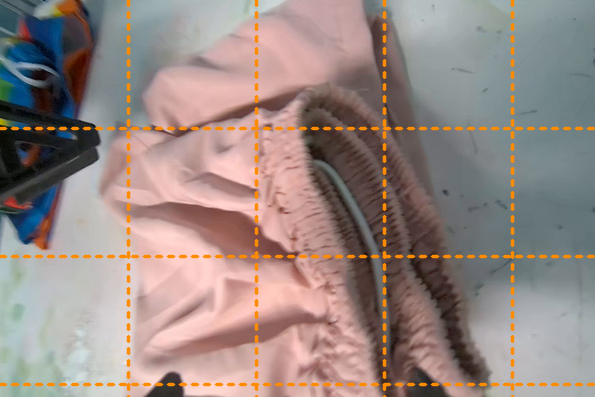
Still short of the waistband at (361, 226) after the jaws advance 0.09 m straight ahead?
no
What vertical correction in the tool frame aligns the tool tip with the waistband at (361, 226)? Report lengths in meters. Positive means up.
+0.027
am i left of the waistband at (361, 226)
yes
